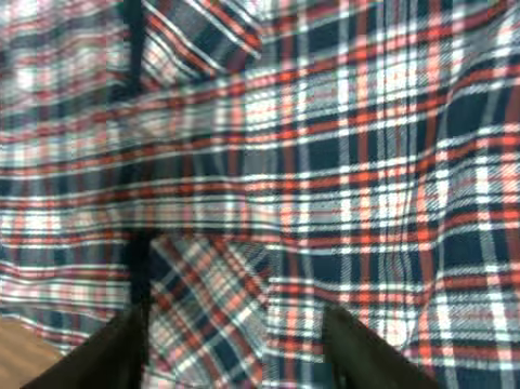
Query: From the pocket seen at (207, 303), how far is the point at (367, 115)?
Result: 175 mm.
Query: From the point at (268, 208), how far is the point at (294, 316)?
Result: 75 mm.
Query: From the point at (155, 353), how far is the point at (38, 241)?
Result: 180 mm.
